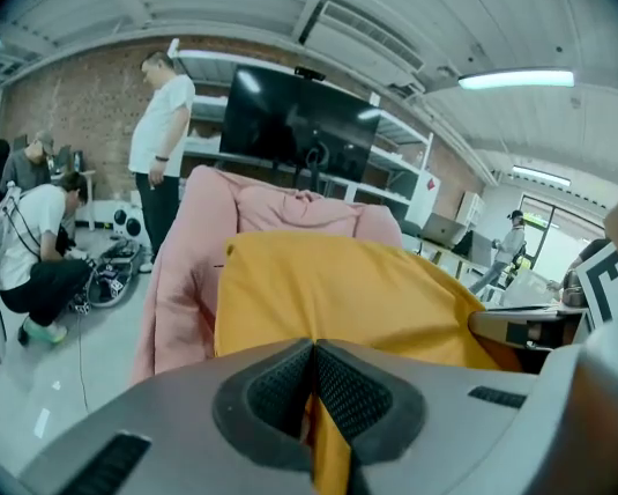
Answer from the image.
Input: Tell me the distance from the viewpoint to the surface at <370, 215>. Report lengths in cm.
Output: Roughly 56.4 cm.
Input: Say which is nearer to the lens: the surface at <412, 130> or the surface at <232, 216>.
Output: The surface at <232, 216>.
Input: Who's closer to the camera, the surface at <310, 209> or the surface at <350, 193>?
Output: The surface at <310, 209>.
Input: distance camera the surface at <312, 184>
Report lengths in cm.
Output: Roughly 97.3 cm.
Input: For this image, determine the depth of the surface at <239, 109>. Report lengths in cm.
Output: Roughly 107.4 cm.
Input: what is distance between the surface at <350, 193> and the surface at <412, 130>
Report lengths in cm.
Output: Roughly 118.8 cm.
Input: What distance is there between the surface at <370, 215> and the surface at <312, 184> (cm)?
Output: Roughly 51.6 cm.
